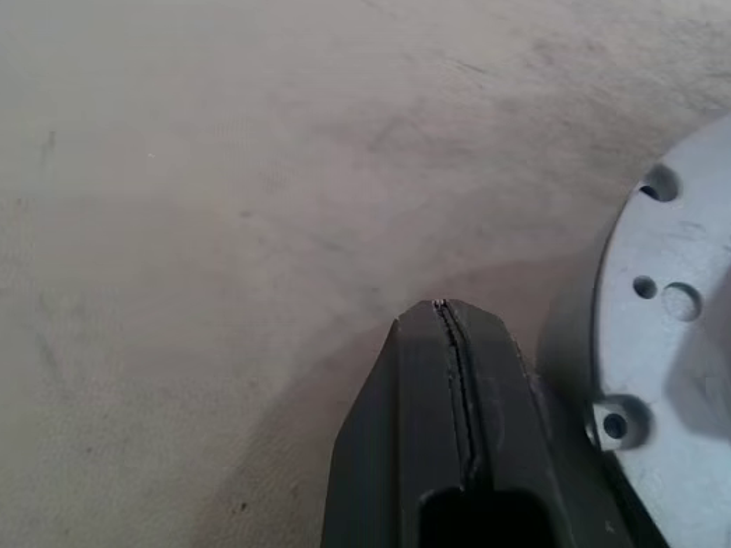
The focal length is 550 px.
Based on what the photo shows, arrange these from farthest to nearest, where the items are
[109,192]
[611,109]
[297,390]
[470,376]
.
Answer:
[611,109]
[109,192]
[297,390]
[470,376]

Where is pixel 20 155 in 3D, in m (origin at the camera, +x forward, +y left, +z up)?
(0.123, 0.075, 0.026)

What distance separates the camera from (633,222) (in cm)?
7.7

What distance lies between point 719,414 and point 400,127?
0.10 meters

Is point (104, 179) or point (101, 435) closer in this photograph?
point (101, 435)

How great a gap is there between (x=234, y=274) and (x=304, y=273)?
0.01 metres

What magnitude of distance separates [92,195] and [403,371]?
8.3 cm

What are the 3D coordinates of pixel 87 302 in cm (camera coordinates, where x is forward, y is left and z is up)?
(10.5, 5.2, -0.5)

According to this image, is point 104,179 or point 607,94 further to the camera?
point 607,94

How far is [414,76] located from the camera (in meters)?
0.15

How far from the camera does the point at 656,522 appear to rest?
0.06m

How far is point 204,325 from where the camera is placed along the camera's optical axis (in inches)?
4.09

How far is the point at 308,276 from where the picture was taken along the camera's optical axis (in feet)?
0.37

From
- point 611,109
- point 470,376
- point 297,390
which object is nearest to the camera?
point 470,376

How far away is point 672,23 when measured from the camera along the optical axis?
0.19 m

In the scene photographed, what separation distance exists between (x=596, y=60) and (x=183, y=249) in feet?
0.45

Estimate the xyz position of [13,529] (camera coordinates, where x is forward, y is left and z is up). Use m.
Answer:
(0.081, 0.050, -0.037)

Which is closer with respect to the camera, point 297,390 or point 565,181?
point 297,390

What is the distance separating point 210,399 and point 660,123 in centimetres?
14.1

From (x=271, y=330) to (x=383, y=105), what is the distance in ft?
0.23

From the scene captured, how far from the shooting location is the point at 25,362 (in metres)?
0.10

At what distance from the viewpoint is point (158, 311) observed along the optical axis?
0.10m

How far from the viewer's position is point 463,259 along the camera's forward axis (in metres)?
0.12
